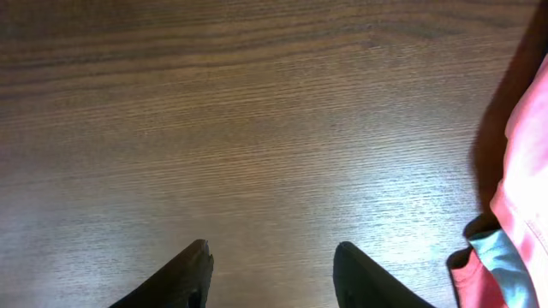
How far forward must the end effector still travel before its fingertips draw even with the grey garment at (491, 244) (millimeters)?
Looks like 106 mm.
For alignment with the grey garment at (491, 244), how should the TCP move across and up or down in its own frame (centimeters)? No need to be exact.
The gripper should go 18 cm to the right and 9 cm down.
